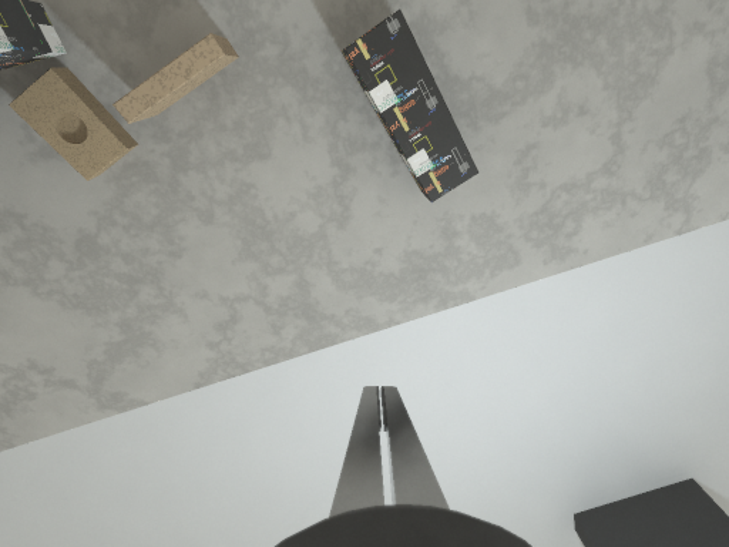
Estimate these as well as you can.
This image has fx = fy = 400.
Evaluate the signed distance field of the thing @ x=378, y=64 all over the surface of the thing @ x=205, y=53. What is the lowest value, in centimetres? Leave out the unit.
8.6

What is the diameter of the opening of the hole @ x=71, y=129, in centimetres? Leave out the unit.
2.4

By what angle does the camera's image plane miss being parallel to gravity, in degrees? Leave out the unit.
62

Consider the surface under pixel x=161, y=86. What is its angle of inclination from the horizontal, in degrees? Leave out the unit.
1

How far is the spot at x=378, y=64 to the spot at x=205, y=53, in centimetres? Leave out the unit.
12.8

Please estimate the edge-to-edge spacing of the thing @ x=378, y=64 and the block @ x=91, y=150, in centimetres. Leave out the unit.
19.8

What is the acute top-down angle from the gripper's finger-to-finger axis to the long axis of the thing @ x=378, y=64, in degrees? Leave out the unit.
57

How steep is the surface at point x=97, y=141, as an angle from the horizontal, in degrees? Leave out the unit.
0

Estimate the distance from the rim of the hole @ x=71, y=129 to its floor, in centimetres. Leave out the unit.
0.7

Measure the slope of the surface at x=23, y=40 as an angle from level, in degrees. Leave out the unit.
90

